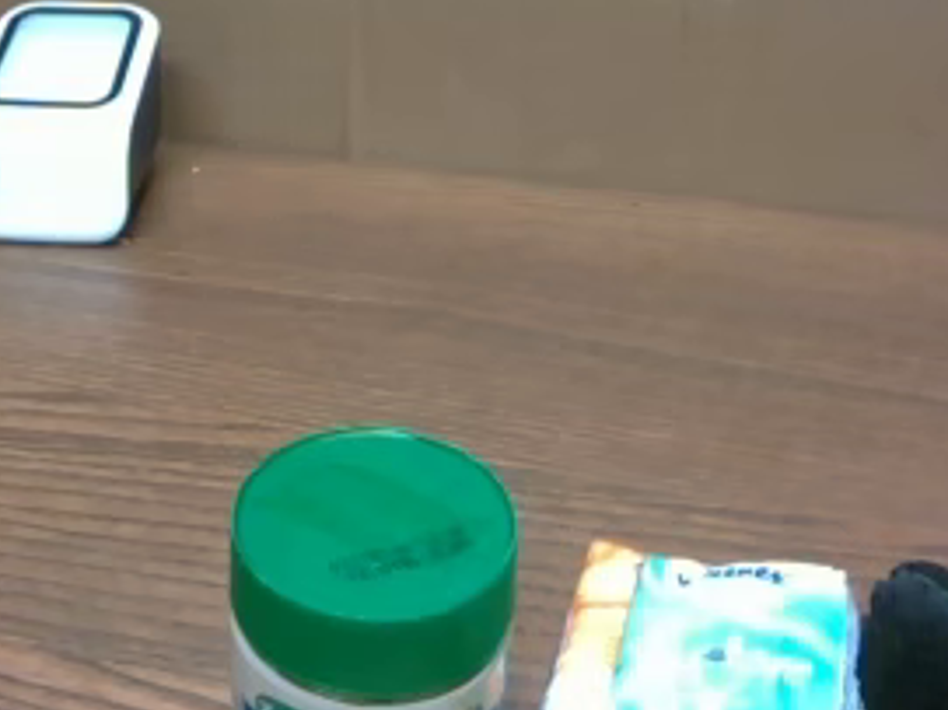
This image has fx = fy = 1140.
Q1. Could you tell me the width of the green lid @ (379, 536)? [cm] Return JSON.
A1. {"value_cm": 6.2}

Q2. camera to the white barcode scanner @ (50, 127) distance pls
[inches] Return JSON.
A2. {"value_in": 21.2}

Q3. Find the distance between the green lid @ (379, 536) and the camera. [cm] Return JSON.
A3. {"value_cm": 25.4}

